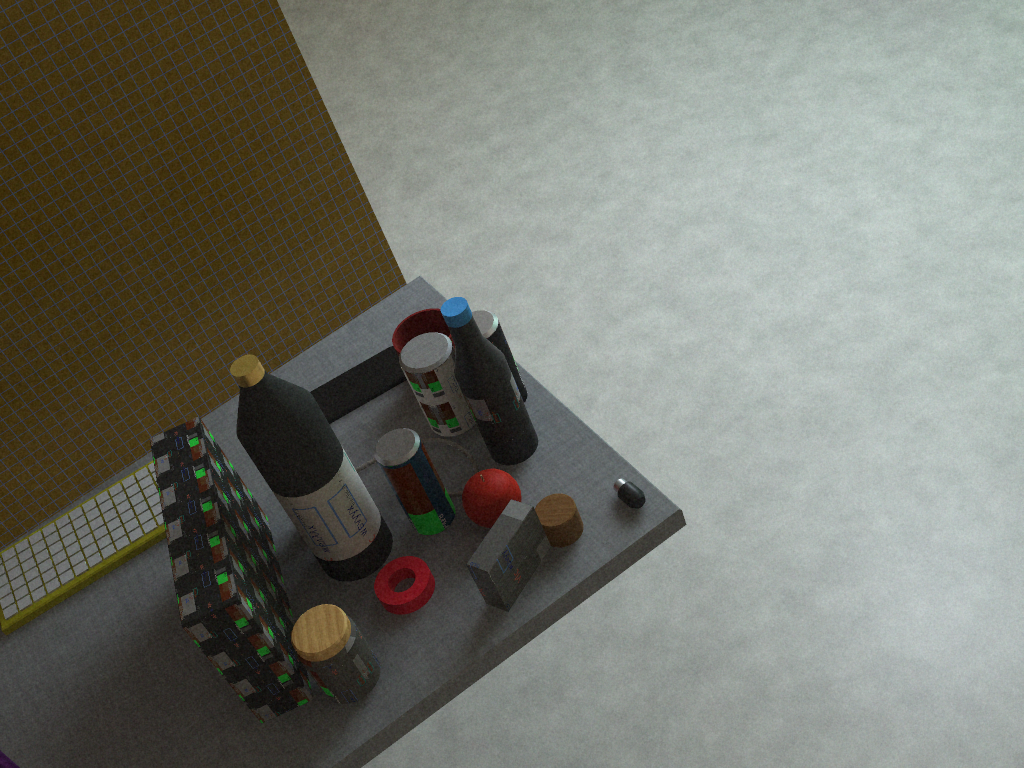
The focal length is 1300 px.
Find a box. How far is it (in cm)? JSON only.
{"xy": [227, 572], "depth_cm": 127.3}
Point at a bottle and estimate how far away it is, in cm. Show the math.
Pixel: (309, 473)
Opposite edges: (270, 488), (339, 443)
Span in pixels = sqrt((339 - 270)^2 + (488 - 443)^2) = 82 px
True span: about 8.5 cm
Depth = focal length * true span / span in pixels = 1300 * 8.5 / 82 = 134.8 cm
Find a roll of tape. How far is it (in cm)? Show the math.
Pixel: (409, 596)
Opposite edges: (380, 601), (428, 569)
Span in pixels = sqrt((428 - 380)^2 + (601 - 569)^2) = 58 px
True span: about 6.3 cm
Depth = focal length * true span / span in pixels = 1300 * 6.3 / 58 = 141.2 cm
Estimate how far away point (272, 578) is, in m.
1.44
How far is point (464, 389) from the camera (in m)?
1.45
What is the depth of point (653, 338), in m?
2.58
